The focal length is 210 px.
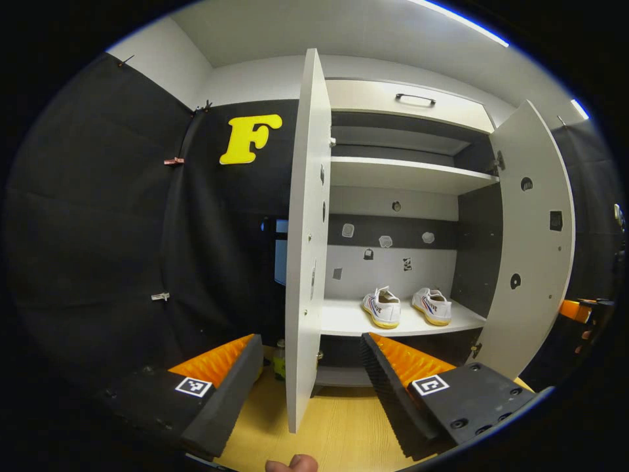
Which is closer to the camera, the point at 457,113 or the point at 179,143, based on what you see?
the point at 457,113

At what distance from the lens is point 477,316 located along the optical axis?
16.64 inches

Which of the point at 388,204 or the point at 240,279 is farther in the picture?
the point at 240,279

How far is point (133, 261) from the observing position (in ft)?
1.950

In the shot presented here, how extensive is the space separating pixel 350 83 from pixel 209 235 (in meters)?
0.846

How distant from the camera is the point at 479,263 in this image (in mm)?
486

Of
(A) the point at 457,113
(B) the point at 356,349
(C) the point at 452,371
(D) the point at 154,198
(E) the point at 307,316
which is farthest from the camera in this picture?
(D) the point at 154,198

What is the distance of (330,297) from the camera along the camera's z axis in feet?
2.284

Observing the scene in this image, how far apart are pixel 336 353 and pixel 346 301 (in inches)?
7.98

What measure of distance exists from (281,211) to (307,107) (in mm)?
674

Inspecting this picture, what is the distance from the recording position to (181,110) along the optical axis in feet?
2.524

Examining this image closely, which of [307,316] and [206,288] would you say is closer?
[307,316]

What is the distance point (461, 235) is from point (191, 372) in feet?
2.649

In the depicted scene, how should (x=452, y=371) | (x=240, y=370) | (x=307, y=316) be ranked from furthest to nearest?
(x=307, y=316)
(x=240, y=370)
(x=452, y=371)

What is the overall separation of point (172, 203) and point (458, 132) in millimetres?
1167

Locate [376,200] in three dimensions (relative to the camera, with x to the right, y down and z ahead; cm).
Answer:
(21.5, -13.8, 69.7)

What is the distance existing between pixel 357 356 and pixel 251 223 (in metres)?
0.713

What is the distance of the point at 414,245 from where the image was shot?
686 mm

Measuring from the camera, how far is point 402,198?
68.7 centimetres

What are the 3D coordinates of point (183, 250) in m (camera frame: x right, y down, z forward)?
(-0.590, 0.071, 0.809)

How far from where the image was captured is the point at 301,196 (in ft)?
0.654

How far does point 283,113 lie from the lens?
2.864 ft

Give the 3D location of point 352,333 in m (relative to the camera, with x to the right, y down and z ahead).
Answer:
(0.089, 0.253, 0.428)
